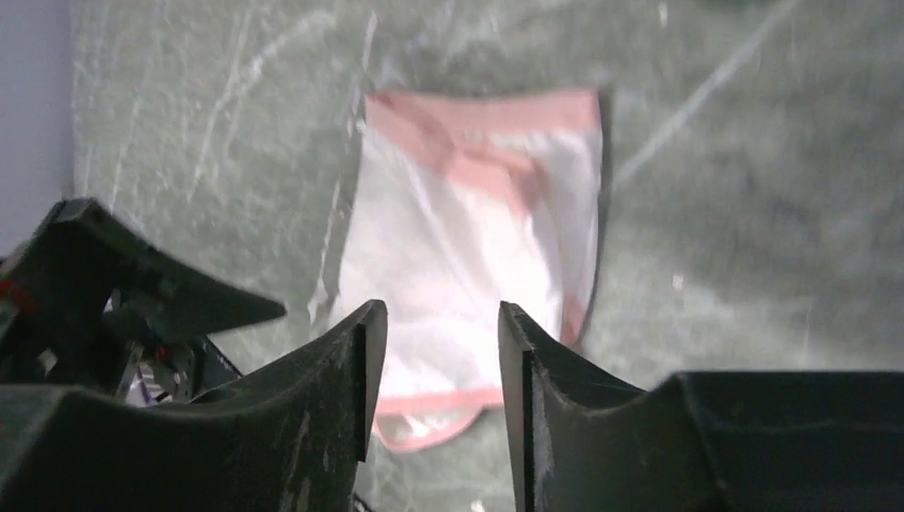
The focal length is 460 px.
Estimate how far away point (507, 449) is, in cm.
25.7
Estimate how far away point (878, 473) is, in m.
0.030
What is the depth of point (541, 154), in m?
0.222
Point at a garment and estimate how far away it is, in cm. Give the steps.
Location: (475, 213)
Endpoints: (456, 433), (473, 100)
Span in pixels = √((473 − 456)² + (433 − 100)²) = 333 px
Physical span ≈ 18.8 cm
Depth = focal length × physical span ÷ span in pixels = 460 × 18.8 ÷ 333 = 26.0 cm
